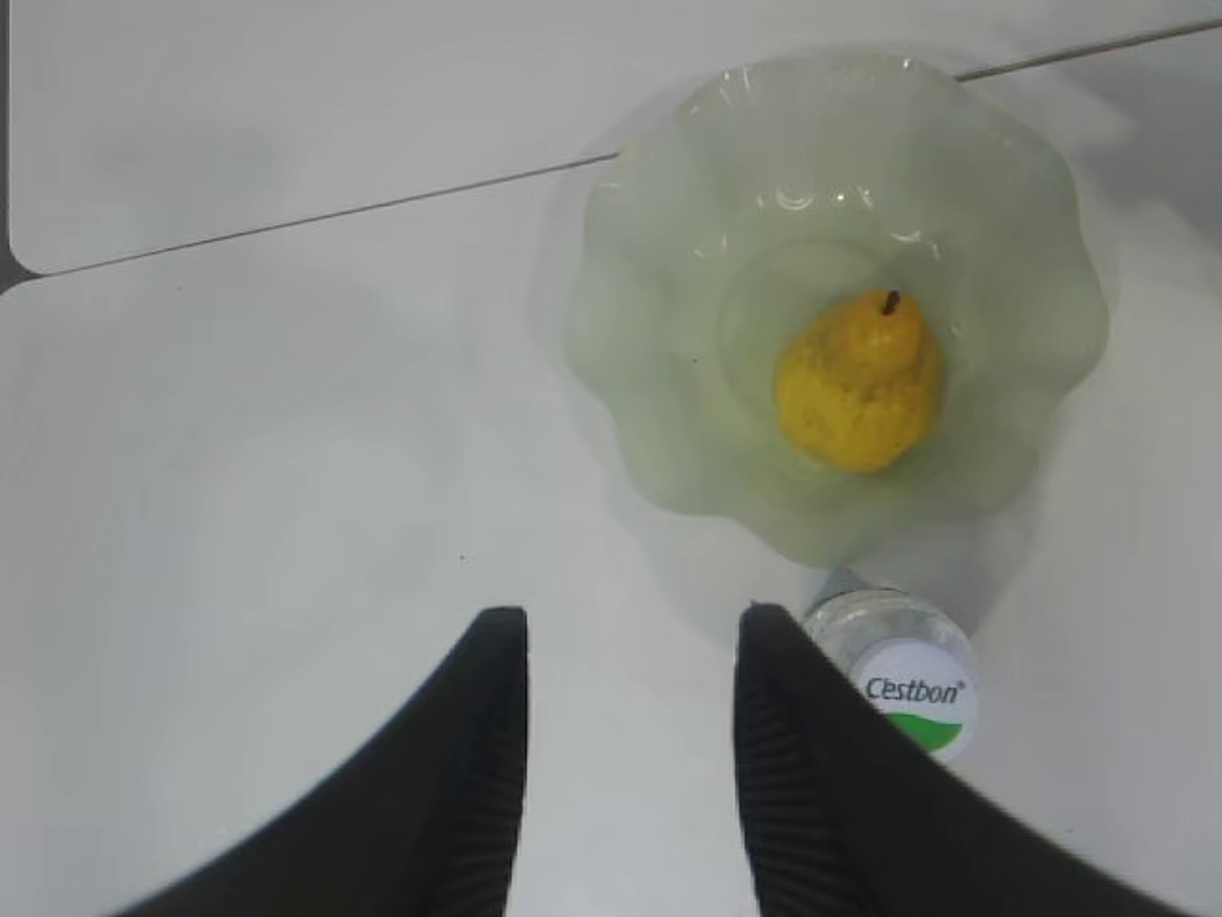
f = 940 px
Measured from the camera, the bottle cap near (913, 692) is 23.8 centimetres away.
Measured from the camera, the pear near (860, 383) is 36.4 centimetres away.
Measured from the camera, the plate near (650, 344) is 43.4 centimetres away.
The plate near (650, 344) has a width of 21.2 centimetres.
A grasp on the pear near (860, 383) requires a jaw opening of about 7.1 centimetres.
